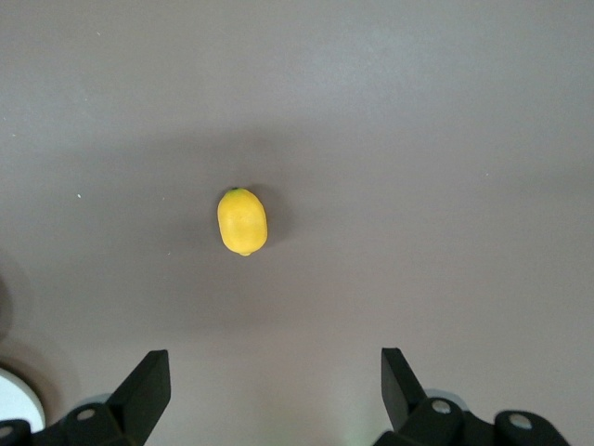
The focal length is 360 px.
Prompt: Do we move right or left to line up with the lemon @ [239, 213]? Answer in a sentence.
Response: Compared with the jaws, the lemon @ [239, 213] is off to the left.

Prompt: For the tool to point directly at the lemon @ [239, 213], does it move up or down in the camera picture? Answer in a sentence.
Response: To point straight at the lemon @ [239, 213], the robot's hand shifts in its camera picture up.

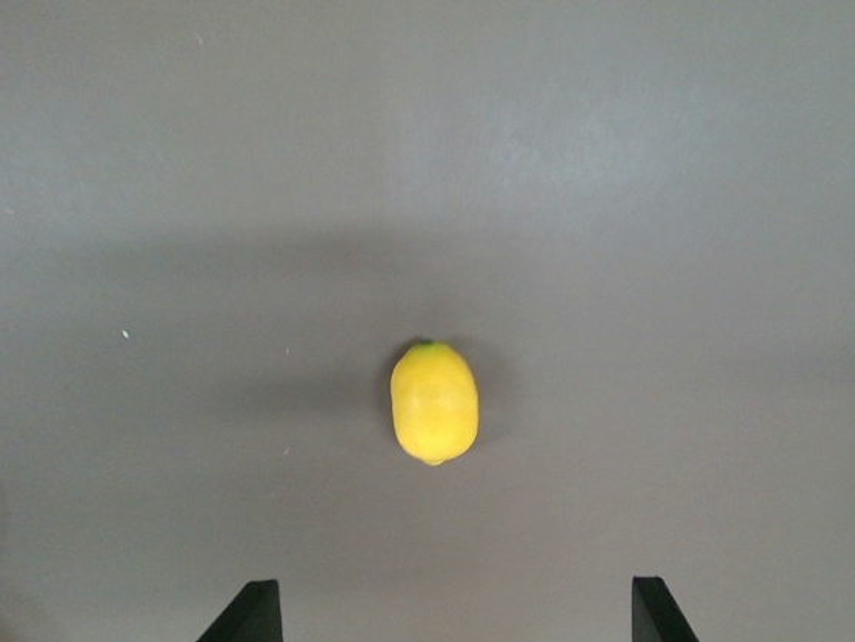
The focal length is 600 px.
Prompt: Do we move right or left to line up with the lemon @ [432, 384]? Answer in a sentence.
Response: Compared with the jaws, the lemon @ [432, 384] is off to the left.

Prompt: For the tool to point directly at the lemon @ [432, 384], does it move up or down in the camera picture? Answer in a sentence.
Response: To point straight at the lemon @ [432, 384], the robot's hand shifts in its camera picture up.

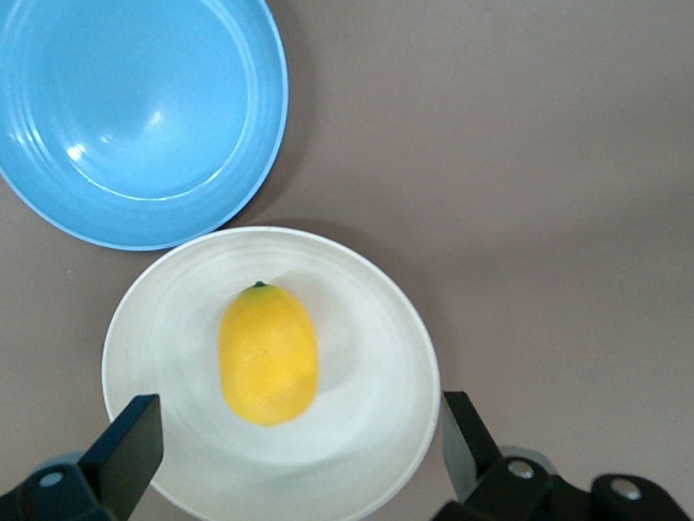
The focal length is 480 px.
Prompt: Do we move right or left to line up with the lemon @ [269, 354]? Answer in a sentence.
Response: Compared with the jaws, the lemon @ [269, 354] is off to the left.

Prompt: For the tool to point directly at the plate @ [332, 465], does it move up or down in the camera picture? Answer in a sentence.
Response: To point straight at the plate @ [332, 465], the robot's hand shifts in its camera picture down.

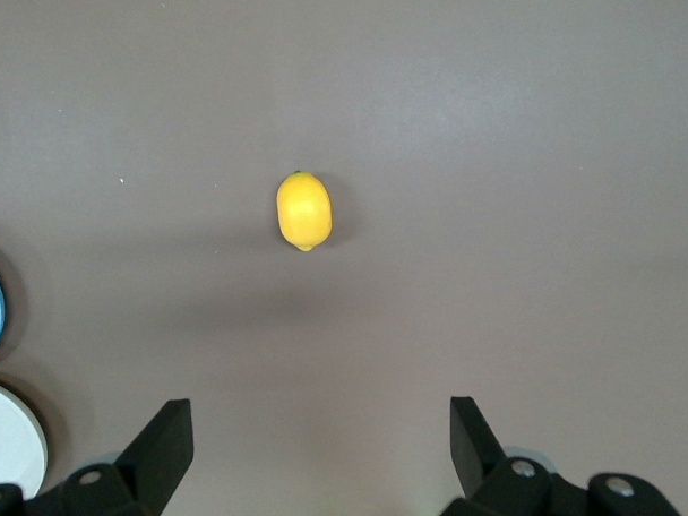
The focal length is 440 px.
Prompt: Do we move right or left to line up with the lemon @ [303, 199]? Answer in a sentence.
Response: Compared with the jaws, the lemon @ [303, 199] is off to the left.

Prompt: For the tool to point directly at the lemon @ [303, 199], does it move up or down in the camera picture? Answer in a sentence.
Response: To point straight at the lemon @ [303, 199], the robot's hand shifts in its camera picture up.

